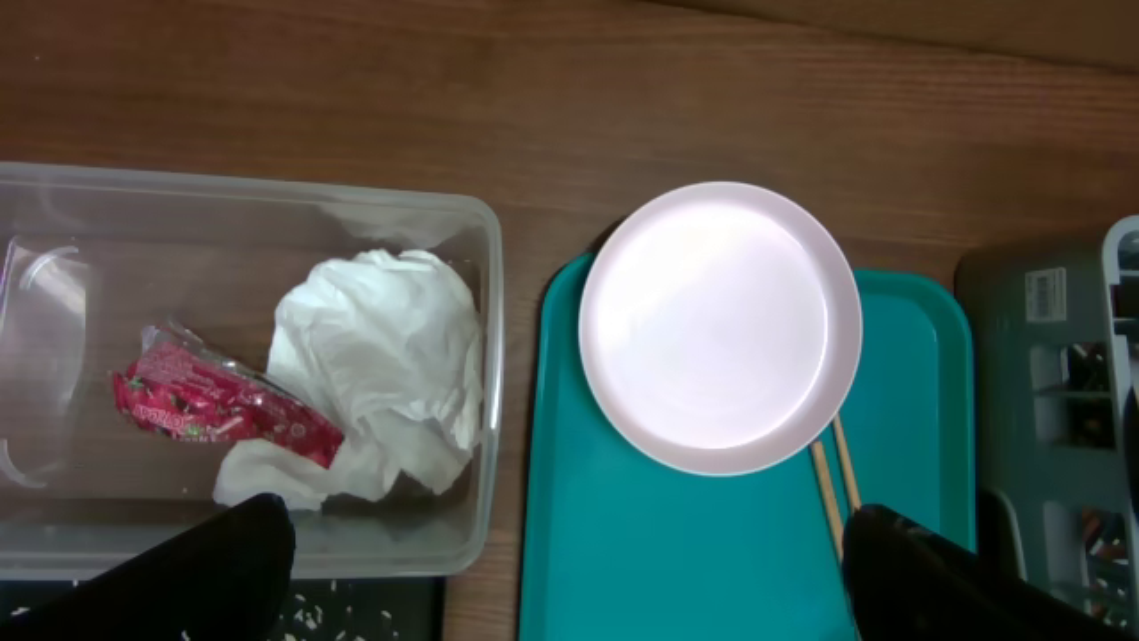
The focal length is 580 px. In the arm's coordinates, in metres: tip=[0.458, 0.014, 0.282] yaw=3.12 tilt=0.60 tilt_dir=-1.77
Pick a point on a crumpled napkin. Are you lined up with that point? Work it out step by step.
Crumpled napkin: pixel (383, 383)
Where the gripper would land if lowered straight down: (513, 432)
Error right in the image ≈ -0.079 m
Error up in the image ≈ 0.030 m
Image right, in the arm's axes = (cos(yaw), sin(yaw)) = (cos(3.12), sin(3.12)) = (-1.000, 0.022)
Image up, in the arm's axes = (-sin(yaw), cos(yaw)) = (-0.022, -1.000)
Move = error right × image right + error up × image up = -0.079 × (-1.000, 0.022) + 0.030 × (-0.022, -1.000) = (0.078, -0.032) m
Goal = tip + move = (0.458, 0.014) + (0.078, -0.032) = (0.536, -0.018) m
Distance to move = √(0.078² + (-0.032)²) = 0.084 m
Lined up (within 0.02 m)? 0.084 ≥ 0.02, so no
